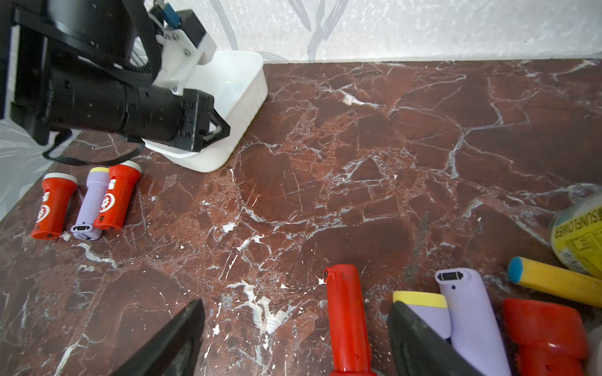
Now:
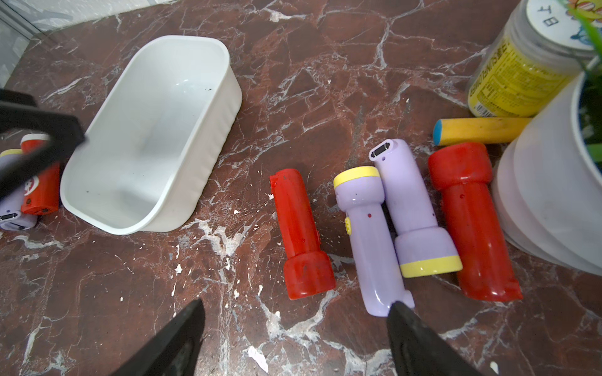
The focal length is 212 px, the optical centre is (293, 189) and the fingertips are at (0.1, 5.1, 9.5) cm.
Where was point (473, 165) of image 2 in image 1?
[565, 335]
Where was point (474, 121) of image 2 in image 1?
[564, 274]
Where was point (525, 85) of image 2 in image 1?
out of view
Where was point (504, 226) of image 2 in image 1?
out of view
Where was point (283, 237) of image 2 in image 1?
[331, 337]
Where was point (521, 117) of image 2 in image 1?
out of view
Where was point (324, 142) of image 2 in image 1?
[383, 239]
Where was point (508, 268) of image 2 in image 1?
out of view
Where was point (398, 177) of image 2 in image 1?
[470, 317]
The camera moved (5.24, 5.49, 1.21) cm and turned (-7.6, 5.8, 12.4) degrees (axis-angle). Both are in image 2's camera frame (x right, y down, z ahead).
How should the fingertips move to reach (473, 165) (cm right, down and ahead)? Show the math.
Same point in image 1: (565, 335)
Lens distortion: small, but non-square pixels can throw off triangulation
Depth by eye ~ 18.0 cm
Right of the camera = (x - centre x) * depth / focal length = (473 - 293) * 18.0 / 212 = 15.3 cm
Down from the camera = (y - centre y) * depth / focal length = (165 - 189) * 18.0 / 212 = -2.0 cm
Offset = (right, down, depth) - fingertips = (15.3, -2.0, 18.0) - (0.1, 5.1, 9.5) = (15.2, -7.1, 8.5) cm
If I closed now, would that point be between the fingertips? no
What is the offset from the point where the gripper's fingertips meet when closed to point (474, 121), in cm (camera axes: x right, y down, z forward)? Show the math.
Same point in image 1: (564, 274)
Lens distortion: small, but non-square pixels can throw off triangulation
Depth by eye ~ 20.8 cm
Right of the camera ~ 17.8 cm
Down from the camera ~ -6.3 cm
Offset = (right, down, depth) - fingertips = (17.8, -6.3, 20.8) - (0.1, 5.1, 9.5) = (17.7, -11.4, 11.3) cm
If I closed now, would that point be between the fingertips? no
